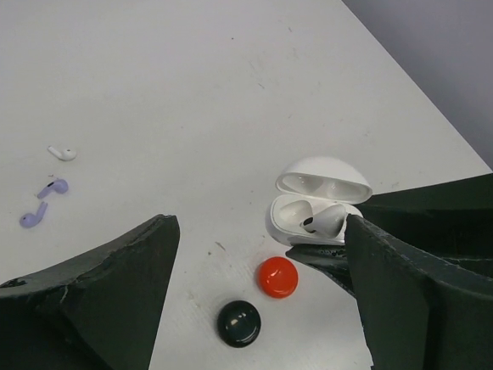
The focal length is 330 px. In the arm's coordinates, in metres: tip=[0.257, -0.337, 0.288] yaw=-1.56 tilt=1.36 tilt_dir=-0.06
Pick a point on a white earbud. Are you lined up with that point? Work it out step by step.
White earbud: at (327, 222)
Where the gripper would land if it went straight down: (194, 299)
Gap right in the image ≈ 0.032 m
Gap up in the image ≈ 0.001 m
Image right, in the arm's axes = (cos(yaw), sin(yaw)) = (cos(-1.56), sin(-1.56)) = (0.011, -1.000)
Image up, in the arm's axes = (-sin(yaw), cos(yaw)) = (1.000, 0.011)
Move = gap right · image right + gap up · image up = 0.032 · (0.011, -1.000) + 0.001 · (1.000, 0.011) = (0.001, -0.032) m
New position = tip + move = (0.257, -0.337) + (0.001, -0.032) = (0.258, -0.369) m
Length of the move = √(0.001² + (-0.032)²) = 0.032 m
Lined up (within 0.02 m)? 0.032 ≥ 0.02, so no
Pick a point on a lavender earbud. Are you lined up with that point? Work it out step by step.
Lavender earbud: at (30, 220)
Where the gripper would land if it went straight down: (194, 299)
Gap right in the image ≈ -0.185 m
Gap up in the image ≈ 0.071 m
Image right, in the arm's axes = (cos(yaw), sin(yaw)) = (cos(-1.56), sin(-1.56)) = (0.011, -1.000)
Image up, in the arm's axes = (-sin(yaw), cos(yaw)) = (1.000, 0.011)
Move = gap right · image right + gap up · image up = -0.185 · (0.011, -1.000) + 0.071 · (1.000, 0.011) = (0.069, 0.186) m
New position = tip + move = (0.257, -0.337) + (0.069, 0.186) = (0.326, -0.151) m
Length of the move = √(0.069² + 0.186²) = 0.198 m
Lined up (within 0.02 m)? 0.198 ≥ 0.02, so no
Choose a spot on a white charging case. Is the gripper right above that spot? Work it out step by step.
White charging case: at (316, 182)
Where the gripper would land if it went straight down: (194, 299)
Gap right in the image ≈ 0.026 m
Gap up in the image ≈ 0.020 m
Image right, in the arm's axes = (cos(yaw), sin(yaw)) = (cos(-1.56), sin(-1.56)) = (0.011, -1.000)
Image up, in the arm's axes = (-sin(yaw), cos(yaw)) = (1.000, 0.011)
Move = gap right · image right + gap up · image up = 0.026 · (0.011, -1.000) + 0.020 · (1.000, 0.011) = (0.020, -0.026) m
New position = tip + move = (0.257, -0.337) + (0.020, -0.026) = (0.277, -0.363) m
Length of the move = √(0.020² + (-0.026)²) = 0.033 m
Lined up (within 0.02 m)? 0.033 ≥ 0.02, so no
